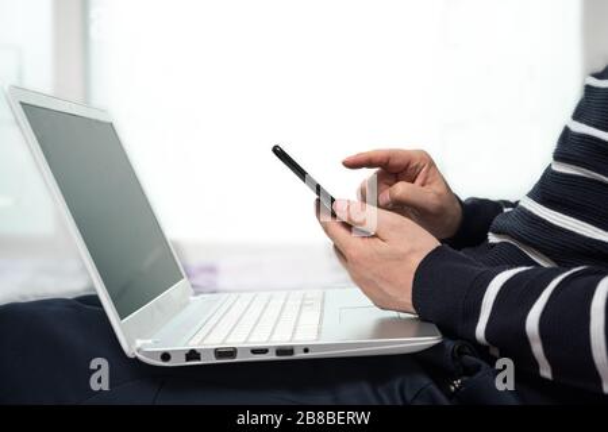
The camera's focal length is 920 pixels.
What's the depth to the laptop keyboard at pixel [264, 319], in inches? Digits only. 31.6
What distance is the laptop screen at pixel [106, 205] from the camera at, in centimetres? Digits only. 81.5
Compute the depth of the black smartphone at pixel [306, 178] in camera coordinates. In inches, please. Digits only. 29.2
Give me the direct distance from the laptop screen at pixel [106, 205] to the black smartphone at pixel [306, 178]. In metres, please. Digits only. 0.192
